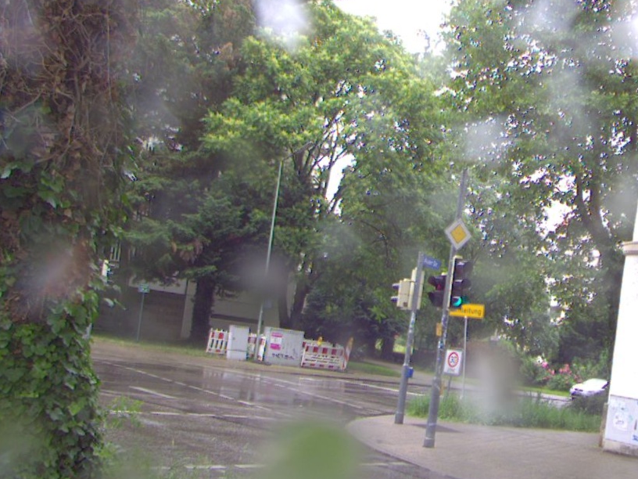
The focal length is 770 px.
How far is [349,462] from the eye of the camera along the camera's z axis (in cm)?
1032

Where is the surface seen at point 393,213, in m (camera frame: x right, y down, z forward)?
(3.86, -1.28, 39.58)

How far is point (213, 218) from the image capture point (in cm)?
3345

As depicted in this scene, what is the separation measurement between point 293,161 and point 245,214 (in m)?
6.08

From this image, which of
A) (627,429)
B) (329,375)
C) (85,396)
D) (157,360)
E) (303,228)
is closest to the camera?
(85,396)

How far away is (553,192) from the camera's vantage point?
70.8ft

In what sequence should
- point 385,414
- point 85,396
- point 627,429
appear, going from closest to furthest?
point 85,396, point 627,429, point 385,414

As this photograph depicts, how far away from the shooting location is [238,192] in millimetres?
39379

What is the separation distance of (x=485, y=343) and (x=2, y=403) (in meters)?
51.4

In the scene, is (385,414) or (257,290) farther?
(257,290)

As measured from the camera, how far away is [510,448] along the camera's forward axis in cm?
1325

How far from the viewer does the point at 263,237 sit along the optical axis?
34336 millimetres

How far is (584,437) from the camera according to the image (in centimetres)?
1630

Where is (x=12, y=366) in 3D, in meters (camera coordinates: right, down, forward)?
(-1.63, 0.68, 4.43)

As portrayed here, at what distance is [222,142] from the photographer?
33867 millimetres

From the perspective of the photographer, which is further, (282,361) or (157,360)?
(282,361)

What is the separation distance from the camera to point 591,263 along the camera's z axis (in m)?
23.8

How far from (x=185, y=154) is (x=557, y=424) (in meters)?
23.8

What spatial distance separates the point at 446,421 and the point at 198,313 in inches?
974

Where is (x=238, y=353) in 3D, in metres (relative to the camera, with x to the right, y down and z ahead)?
(-3.28, 4.56, 32.62)

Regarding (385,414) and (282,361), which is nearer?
(385,414)

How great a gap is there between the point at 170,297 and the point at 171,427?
39.7 metres

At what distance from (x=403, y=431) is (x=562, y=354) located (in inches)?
2163
